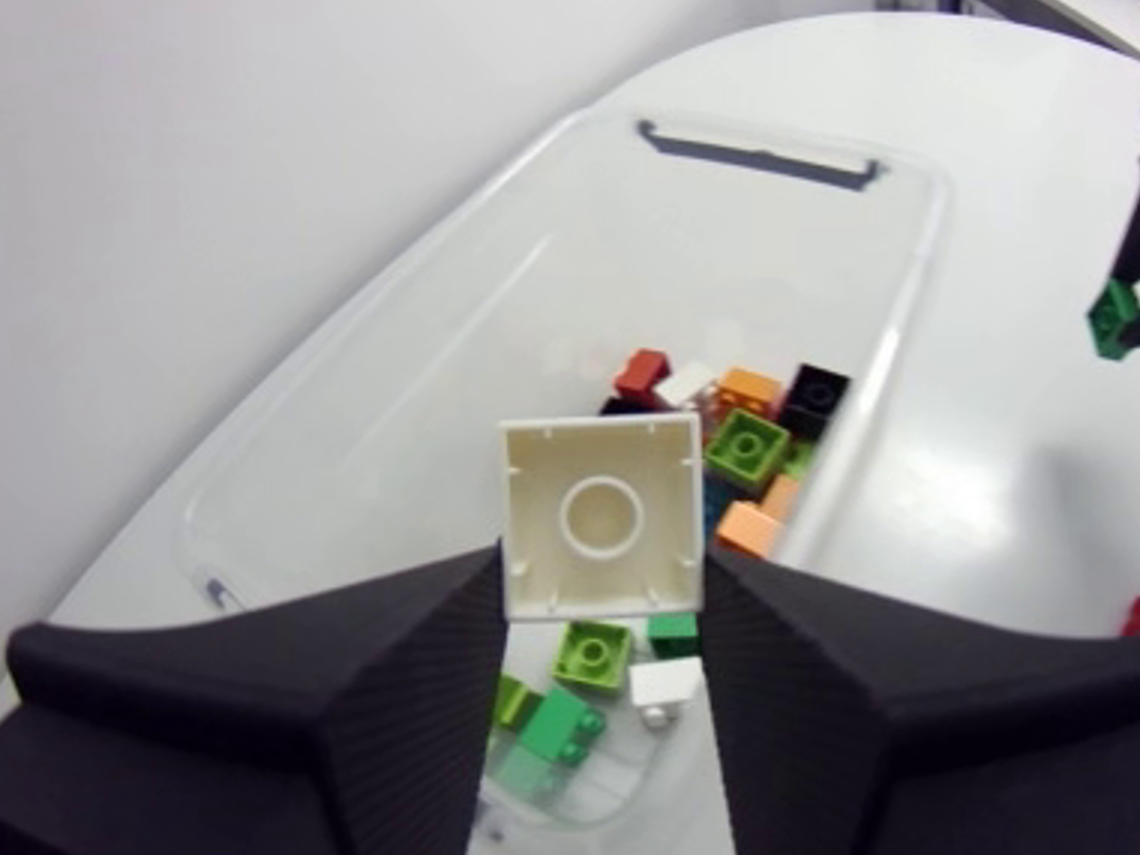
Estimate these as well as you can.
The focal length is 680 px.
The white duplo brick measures 0.030m across.
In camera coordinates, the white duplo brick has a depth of 0.104m.
